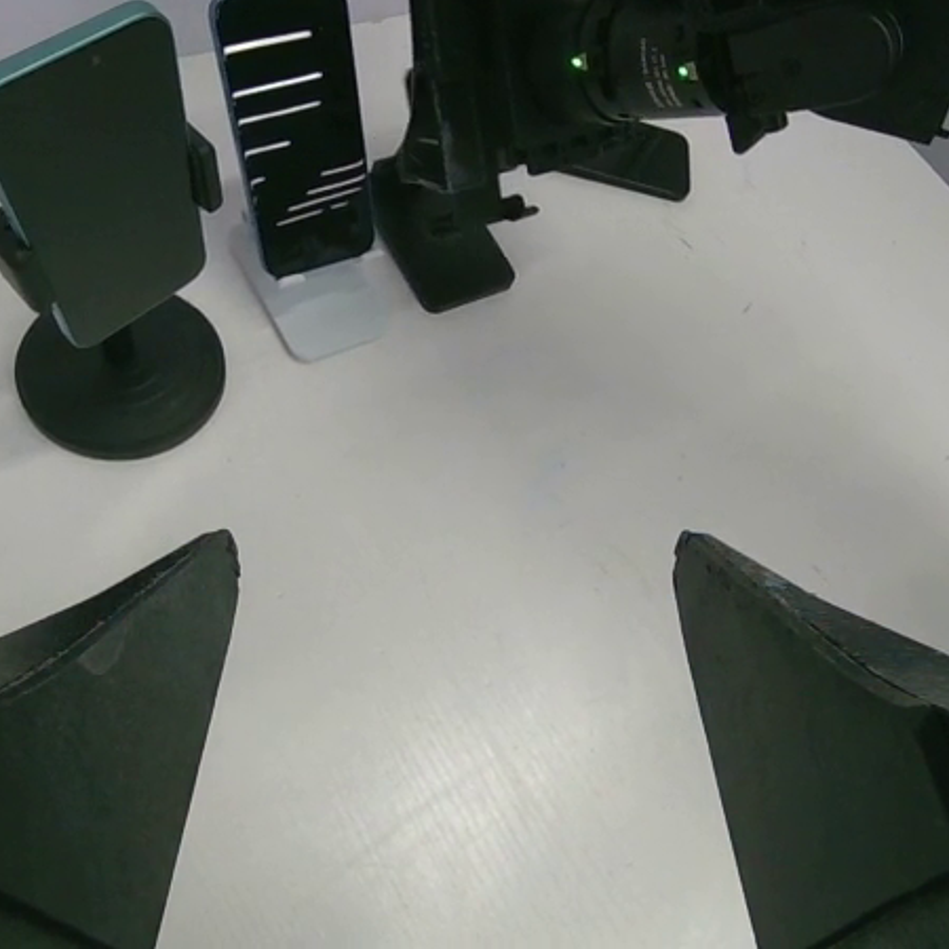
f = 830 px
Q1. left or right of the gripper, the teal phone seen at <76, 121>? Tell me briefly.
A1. Confirmed: left.

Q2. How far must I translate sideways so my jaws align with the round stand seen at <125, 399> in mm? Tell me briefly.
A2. Looks like 184 mm to the left.

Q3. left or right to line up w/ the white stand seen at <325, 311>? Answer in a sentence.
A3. For the white stand seen at <325, 311>, it's left.

